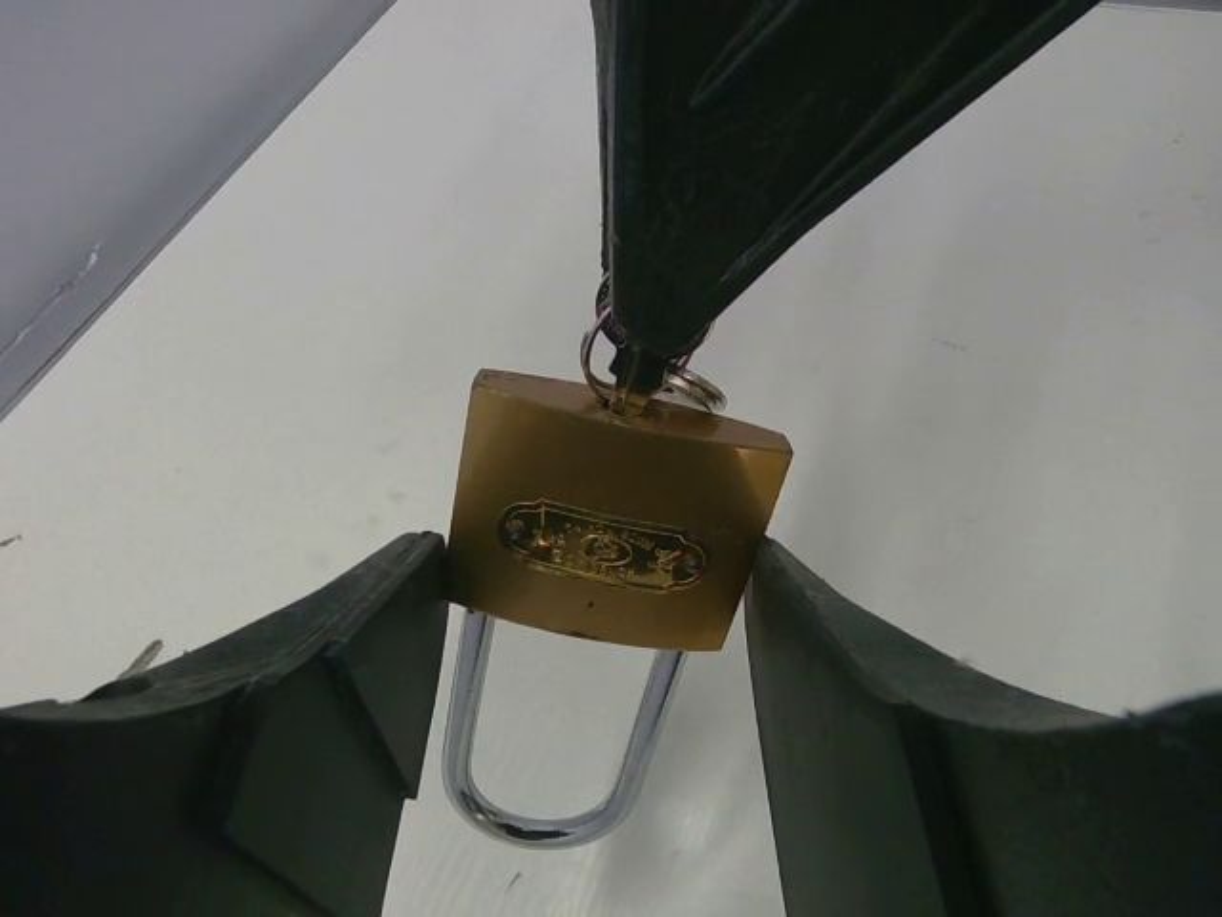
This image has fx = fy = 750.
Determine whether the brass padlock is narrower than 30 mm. no
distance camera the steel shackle approximately 297 mm
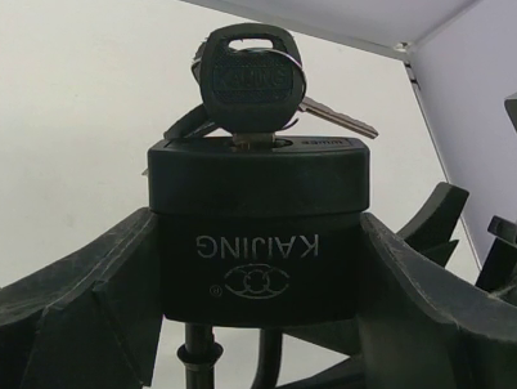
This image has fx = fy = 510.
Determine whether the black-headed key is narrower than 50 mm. yes
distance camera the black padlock approximately 123 mm
